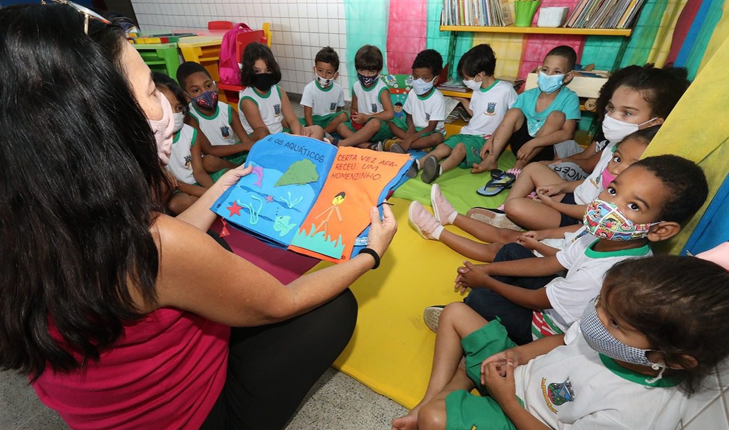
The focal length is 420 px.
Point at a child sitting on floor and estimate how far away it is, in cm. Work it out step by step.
Pixel: (590, 253)
Edges: (485, 317), (701, 171)
Span in the image = sqrt((701 - 485)^2 + (317 - 171)^2) = 261 px
Physical span ≈ 47.4 cm
Distance = focal length * physical span / span in the image = 420 * 47.4 / 261 = 76.3 cm
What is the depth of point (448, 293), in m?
1.04
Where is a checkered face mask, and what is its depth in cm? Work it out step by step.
Pixel: (610, 341)
Edges: (582, 318), (662, 372)
Span in the image = sqrt((662 - 582)^2 + (372 - 318)^2) = 97 px
Physical span ≈ 13.3 cm
Distance = focal length * physical span / span in the image = 420 * 13.3 / 97 = 57.6 cm
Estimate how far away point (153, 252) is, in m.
0.47
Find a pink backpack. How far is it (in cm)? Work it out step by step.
Pixel: (229, 55)
Edges: (227, 83), (235, 24)
Span in the image = sqrt((235 - 227)^2 + (83 - 24)^2) = 60 px
Physical span ≈ 33.1 cm
Distance = focal length * physical span / span in the image = 420 * 33.1 / 60 = 231.7 cm
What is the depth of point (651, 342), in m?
0.54
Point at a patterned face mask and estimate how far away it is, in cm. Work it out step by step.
Pixel: (612, 222)
Edges: (585, 213), (647, 234)
Span in the image = sqrt((647 - 585)^2 + (234 - 213)^2) = 65 px
Physical span ≈ 11.7 cm
Distance = focal length * physical span / span in the image = 420 * 11.7 / 65 = 75.6 cm
